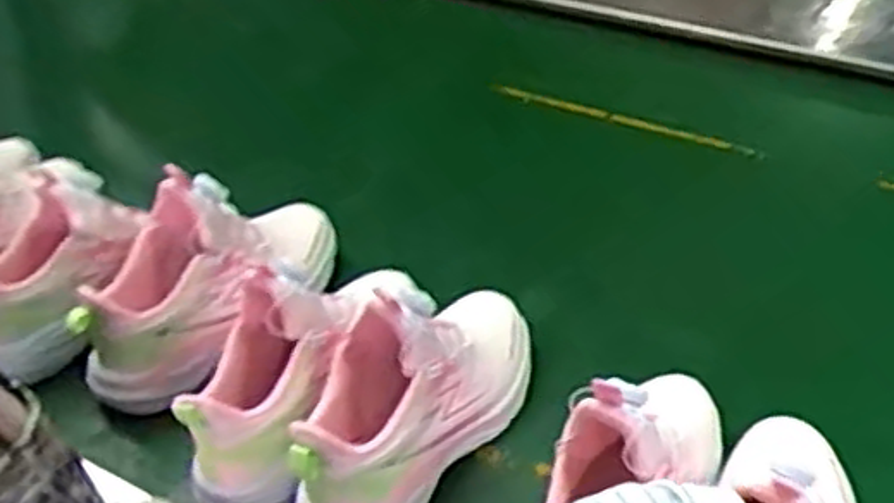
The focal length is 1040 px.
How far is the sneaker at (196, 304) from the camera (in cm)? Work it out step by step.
Opposite edges: (297, 202), (149, 414)
Physical size parallel to the image plane ≈ 21.5 cm
Size in pixels = sqrt((297 - 149)^2 + (414 - 202)^2) = 259 px
Depth = focal length * physical size / size in pixels = 1040 * 21.5 / 259 = 86.3 cm
